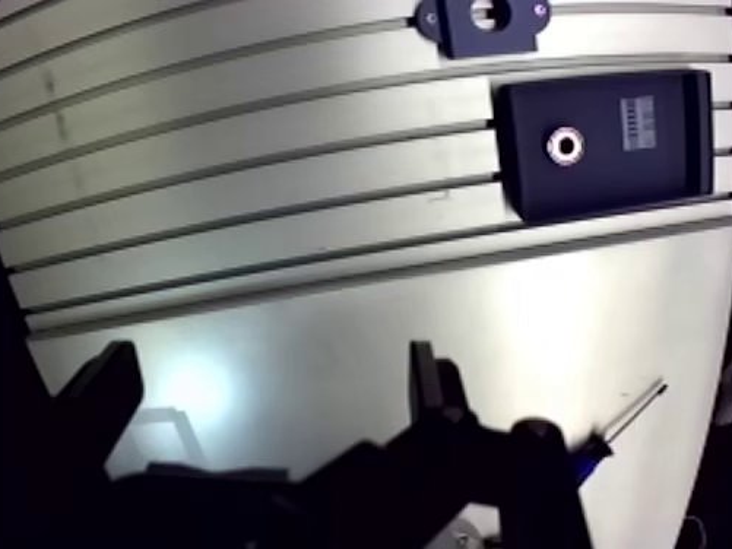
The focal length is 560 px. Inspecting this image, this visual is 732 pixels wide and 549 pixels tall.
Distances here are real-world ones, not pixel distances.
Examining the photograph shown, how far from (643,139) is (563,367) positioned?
0.25m

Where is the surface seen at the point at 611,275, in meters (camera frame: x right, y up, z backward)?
(0.249, 0.000, -0.532)

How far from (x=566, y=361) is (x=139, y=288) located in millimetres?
450

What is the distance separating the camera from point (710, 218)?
52.0cm

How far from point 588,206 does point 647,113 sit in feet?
0.36

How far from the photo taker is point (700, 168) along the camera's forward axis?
47.1cm

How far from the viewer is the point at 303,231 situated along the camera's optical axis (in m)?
0.51

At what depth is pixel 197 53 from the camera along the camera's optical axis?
1.458 feet

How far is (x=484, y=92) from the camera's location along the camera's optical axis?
0.47m

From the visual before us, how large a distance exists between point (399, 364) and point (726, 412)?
0.45 m

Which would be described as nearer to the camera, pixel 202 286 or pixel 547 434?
pixel 547 434

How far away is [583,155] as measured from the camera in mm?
485

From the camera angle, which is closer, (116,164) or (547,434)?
(547,434)

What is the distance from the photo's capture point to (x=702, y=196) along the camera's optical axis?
479 millimetres

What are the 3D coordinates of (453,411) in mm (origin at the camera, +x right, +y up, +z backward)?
(20, -31, -124)

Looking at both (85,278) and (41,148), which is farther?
(85,278)

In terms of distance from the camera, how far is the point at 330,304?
0.53m
